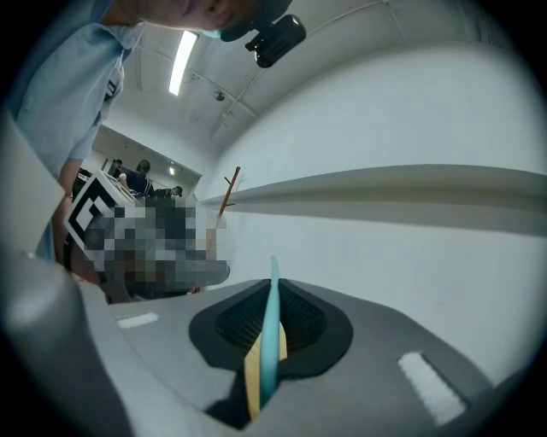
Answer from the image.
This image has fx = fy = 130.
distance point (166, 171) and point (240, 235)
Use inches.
245.3 in.

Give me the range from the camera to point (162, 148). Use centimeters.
234.6 cm.

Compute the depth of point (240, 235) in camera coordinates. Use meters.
1.141 m.

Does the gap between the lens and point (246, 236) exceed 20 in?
Yes.

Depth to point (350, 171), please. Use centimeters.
44.3 cm.

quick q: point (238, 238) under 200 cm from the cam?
Yes.

